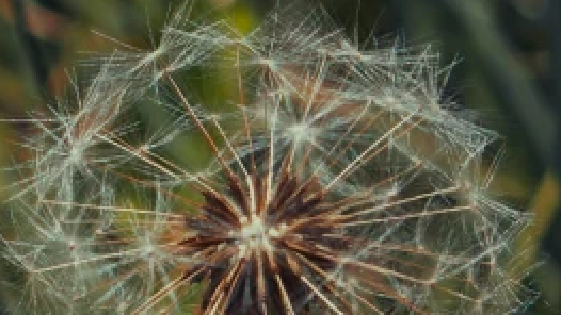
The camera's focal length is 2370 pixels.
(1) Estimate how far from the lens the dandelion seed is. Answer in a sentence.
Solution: The dandelion seed appears at a camera distance of 207 mm.
